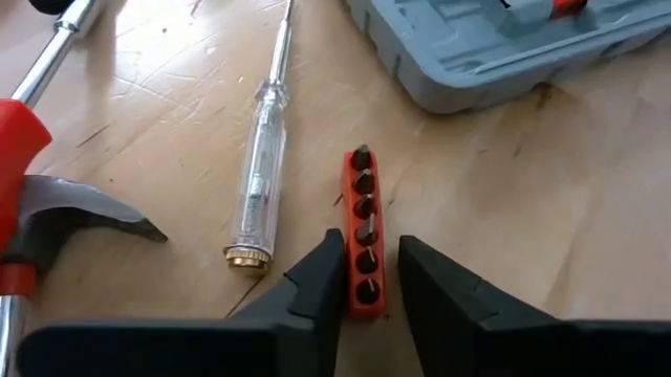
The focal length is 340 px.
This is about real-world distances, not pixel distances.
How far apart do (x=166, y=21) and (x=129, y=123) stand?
0.183 feet

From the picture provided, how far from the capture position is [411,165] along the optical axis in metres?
0.125

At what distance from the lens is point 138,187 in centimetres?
11.3

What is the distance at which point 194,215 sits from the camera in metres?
0.111

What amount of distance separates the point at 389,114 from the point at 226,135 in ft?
0.206

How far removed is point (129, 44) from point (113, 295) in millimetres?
104

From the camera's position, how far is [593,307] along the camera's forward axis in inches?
4.20

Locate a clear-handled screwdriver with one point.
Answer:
[262, 157]

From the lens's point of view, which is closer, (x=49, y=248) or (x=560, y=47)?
(x=49, y=248)

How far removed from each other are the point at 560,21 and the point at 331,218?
0.477ft

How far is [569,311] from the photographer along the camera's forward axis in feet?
0.345

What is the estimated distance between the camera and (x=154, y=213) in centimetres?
11.0

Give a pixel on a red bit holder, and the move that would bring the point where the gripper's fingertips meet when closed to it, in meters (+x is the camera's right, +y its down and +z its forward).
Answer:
(365, 233), offset (-0.002, -0.007, -0.011)

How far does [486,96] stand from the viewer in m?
0.127

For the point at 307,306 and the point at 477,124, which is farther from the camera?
the point at 477,124

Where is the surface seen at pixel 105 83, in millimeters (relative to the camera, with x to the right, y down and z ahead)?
(-91, -42, 131)

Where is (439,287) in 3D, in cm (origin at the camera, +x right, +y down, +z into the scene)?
(2.1, 2.0, 7.2)

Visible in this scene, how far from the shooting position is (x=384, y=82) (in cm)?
14.3

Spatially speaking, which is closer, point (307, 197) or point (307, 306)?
point (307, 306)
